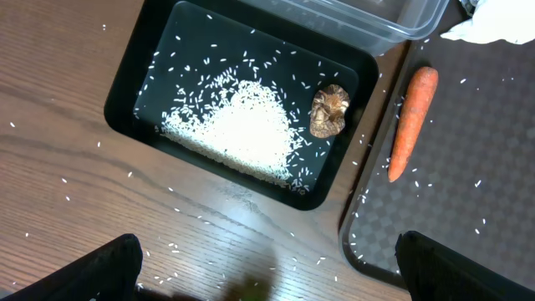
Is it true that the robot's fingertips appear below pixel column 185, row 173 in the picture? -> yes
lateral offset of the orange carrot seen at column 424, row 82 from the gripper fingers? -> right by 172 mm
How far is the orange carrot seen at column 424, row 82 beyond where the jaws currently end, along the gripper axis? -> 232 mm
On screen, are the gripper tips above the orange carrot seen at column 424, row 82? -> no
